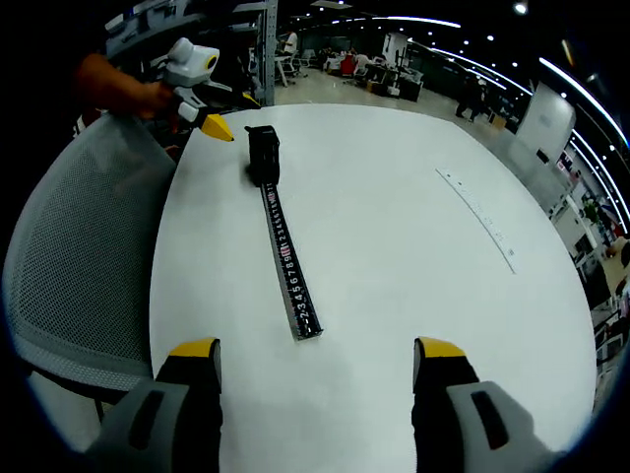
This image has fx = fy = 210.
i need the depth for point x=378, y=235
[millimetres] The depth is 284 mm.
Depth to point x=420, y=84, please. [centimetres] Looks like 332.6 cm.
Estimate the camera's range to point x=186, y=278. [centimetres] Maybe 21.7 cm.
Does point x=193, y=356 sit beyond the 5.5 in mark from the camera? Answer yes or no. no
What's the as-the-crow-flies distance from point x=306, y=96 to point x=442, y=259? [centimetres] 359.5 cm
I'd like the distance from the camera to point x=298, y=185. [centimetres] Roughly 32.9 cm.
